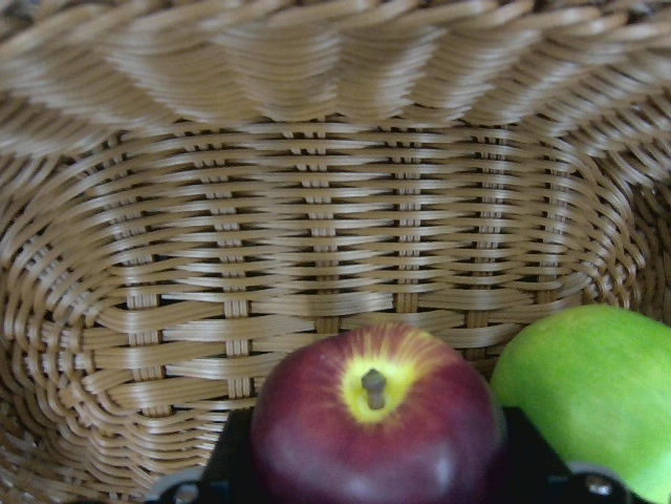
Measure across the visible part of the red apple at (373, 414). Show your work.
Real size: about 6.8 cm
Edges: (253, 414), (499, 414)
Size in the image = 499 - 253 = 246 px
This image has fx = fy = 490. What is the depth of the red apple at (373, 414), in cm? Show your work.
Depth = focal length * real size / size in the image = 490 * 6.8 / 246 = 13.5 cm
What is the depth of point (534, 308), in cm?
20.1
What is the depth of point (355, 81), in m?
0.14
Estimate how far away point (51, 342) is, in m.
0.18
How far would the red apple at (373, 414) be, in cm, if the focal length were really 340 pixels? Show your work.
Depth = focal length * real size / size in the image = 340 * 6.8 / 246 = 9.4 cm
